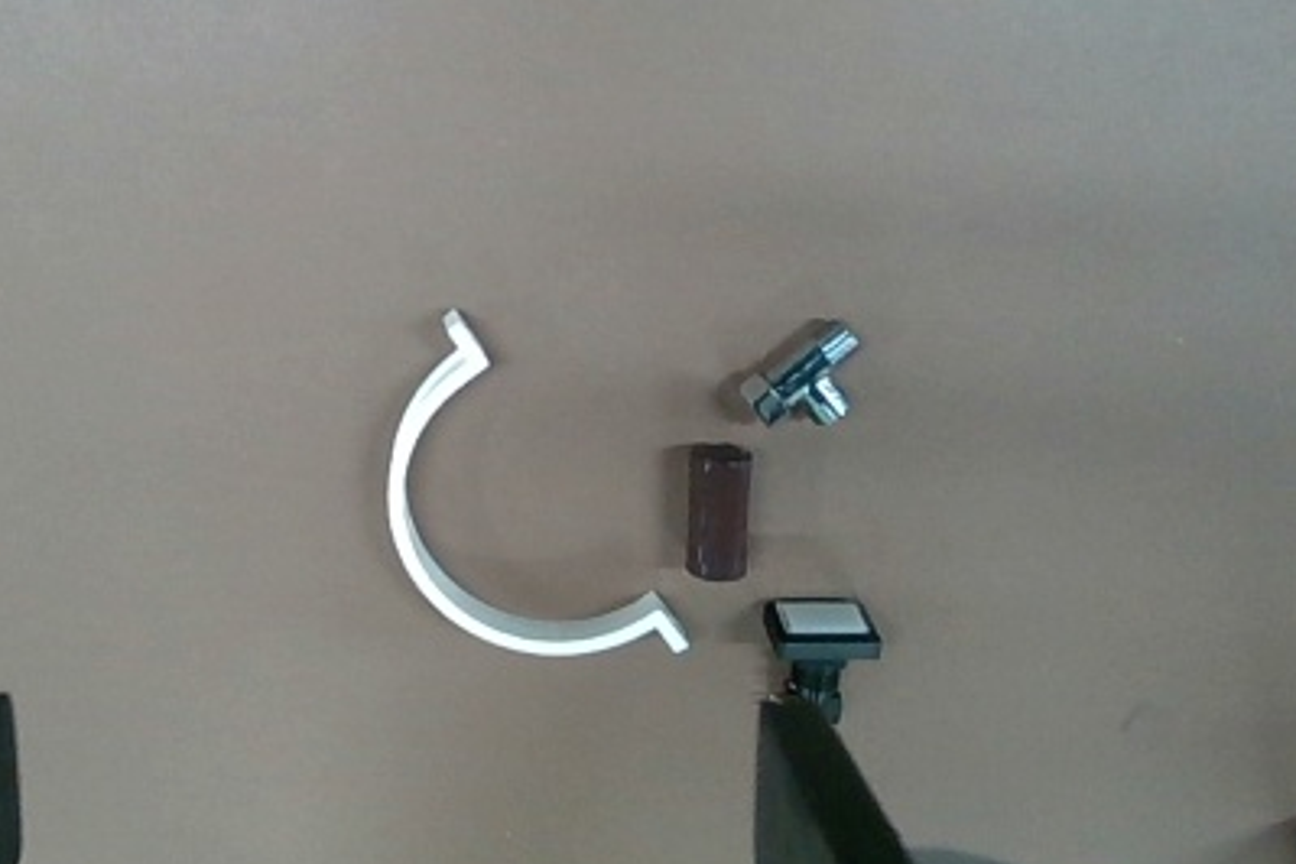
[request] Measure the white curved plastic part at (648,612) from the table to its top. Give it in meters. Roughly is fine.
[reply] 0.02
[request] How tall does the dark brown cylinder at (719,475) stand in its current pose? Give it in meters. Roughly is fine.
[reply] 0.02
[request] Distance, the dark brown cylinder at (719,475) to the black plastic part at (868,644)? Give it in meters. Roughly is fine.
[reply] 0.11
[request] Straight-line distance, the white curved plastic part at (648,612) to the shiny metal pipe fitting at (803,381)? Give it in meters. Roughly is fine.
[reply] 0.14
